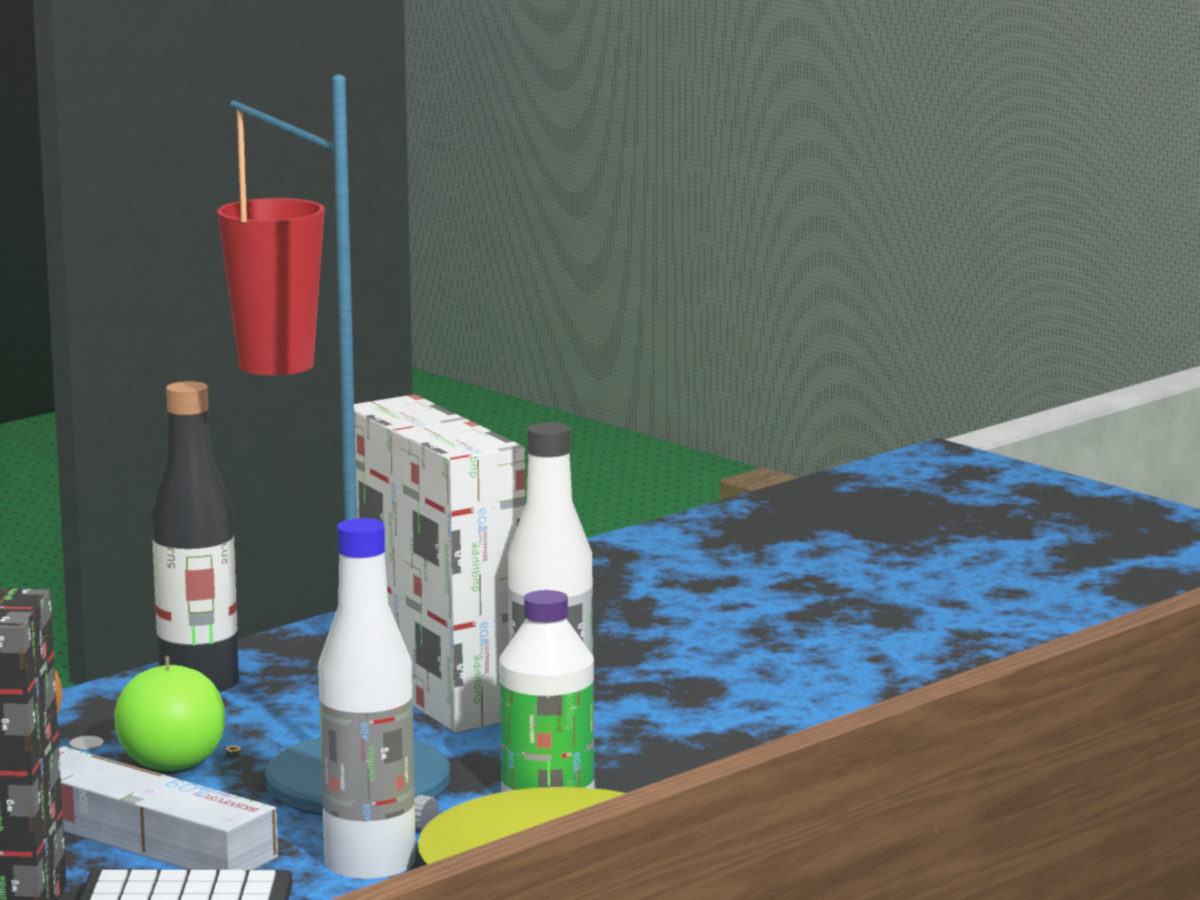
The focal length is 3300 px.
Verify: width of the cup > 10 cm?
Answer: No.
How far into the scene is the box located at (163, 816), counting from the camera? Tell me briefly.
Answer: 216 cm.
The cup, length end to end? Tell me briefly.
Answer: Best guess, 13 cm.
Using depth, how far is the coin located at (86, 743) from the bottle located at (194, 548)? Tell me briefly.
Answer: Roughly 17 cm.
